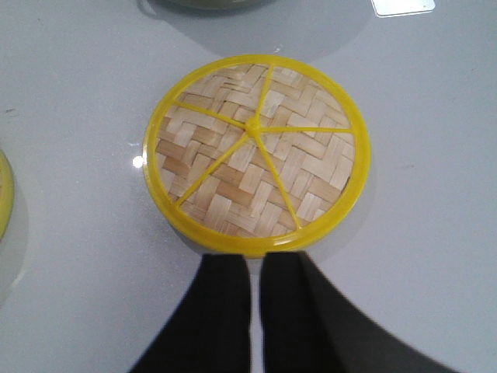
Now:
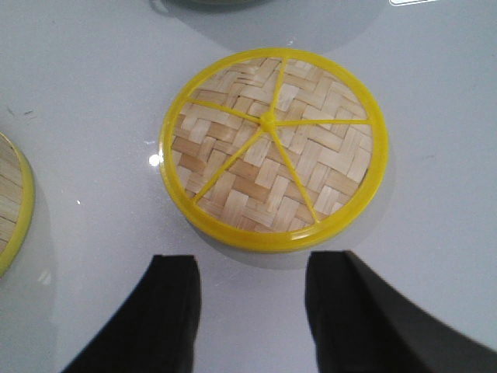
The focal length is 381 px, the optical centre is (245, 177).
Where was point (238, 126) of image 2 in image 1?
[223, 131]
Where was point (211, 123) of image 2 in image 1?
[197, 126]
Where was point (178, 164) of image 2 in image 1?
[162, 167]
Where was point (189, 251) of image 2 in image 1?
[170, 254]
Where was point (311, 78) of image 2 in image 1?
[297, 85]
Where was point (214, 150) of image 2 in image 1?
[199, 154]
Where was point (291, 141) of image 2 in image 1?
[276, 147]
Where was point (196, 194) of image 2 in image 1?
[180, 198]
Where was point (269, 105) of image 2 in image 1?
[254, 111]
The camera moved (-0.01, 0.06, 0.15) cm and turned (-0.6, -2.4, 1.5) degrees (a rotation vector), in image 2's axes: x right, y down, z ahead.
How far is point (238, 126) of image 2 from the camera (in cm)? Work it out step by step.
Match in image 1: (223, 131)
Lens distortion: small
Without the rotation = (223, 131) rotated by (0.6, 2.4, -1.5) degrees = (238, 127)
Disparity in y = 127 - 126 = 1 px, too small to triangulate
Depth by eye ≈ 36.5 cm
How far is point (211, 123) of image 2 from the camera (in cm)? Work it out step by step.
Match in image 1: (197, 126)
Lens distortion: small
Without the rotation = (197, 126) rotated by (0.6, 2.4, -1.5) degrees = (212, 123)
Disparity in x = 212 - 211 = 1 px, too small to triangulate
Depth by eye ≈ 37.6 cm
